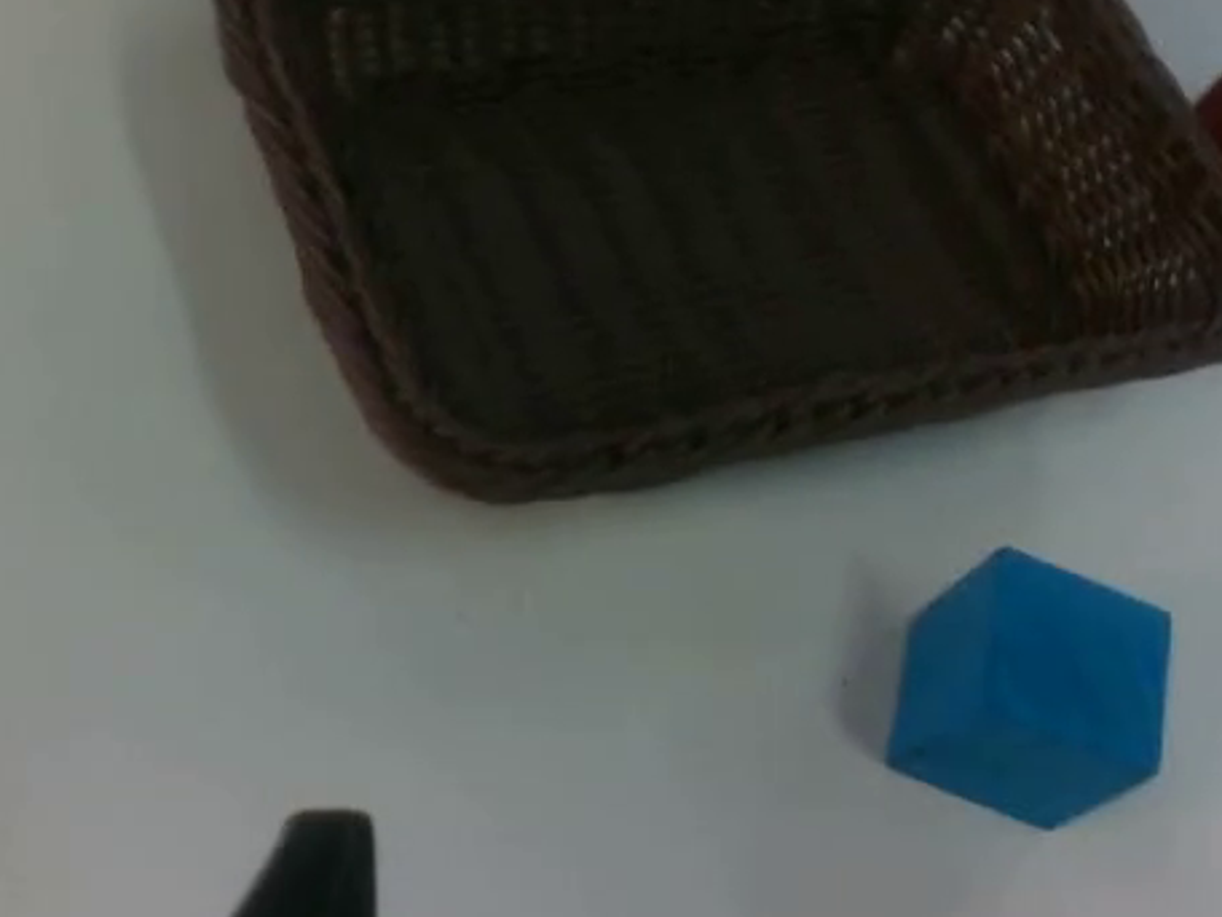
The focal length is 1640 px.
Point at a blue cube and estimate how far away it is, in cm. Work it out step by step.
Pixel: (1027, 687)
Edge pixels: (908, 642), (1162, 743)
Size in the image = sqrt((1162 - 908)^2 + (743 - 642)^2) = 273 px
True size: about 7.1 cm
Distance from the camera = focal length * true size / size in the image = 1640 * 7.1 / 273 = 42.7 cm
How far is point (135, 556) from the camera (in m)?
0.43
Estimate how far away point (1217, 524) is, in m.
0.52
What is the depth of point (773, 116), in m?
0.55
